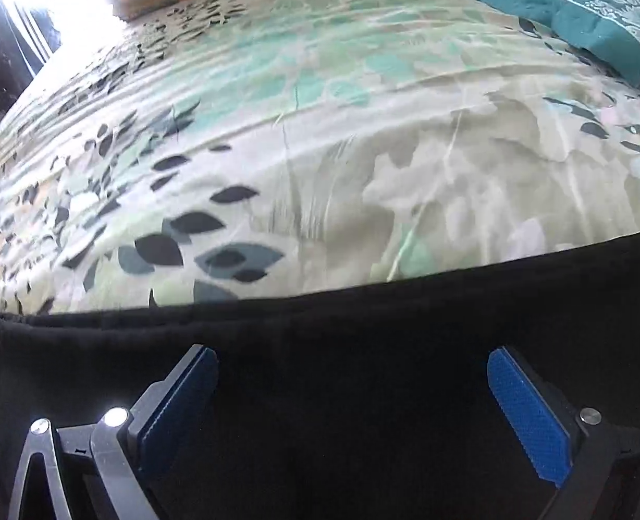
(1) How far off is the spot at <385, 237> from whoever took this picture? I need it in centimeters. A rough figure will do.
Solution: Approx. 15 cm.
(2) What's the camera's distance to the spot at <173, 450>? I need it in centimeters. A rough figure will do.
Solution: Approx. 7 cm.
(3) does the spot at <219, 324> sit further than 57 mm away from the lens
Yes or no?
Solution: Yes.
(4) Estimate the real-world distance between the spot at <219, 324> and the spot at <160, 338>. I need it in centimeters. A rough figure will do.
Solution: Approx. 3 cm.
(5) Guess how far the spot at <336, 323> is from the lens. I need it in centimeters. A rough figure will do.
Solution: Approx. 13 cm.
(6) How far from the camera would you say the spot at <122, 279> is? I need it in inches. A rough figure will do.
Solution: Approx. 7 in.
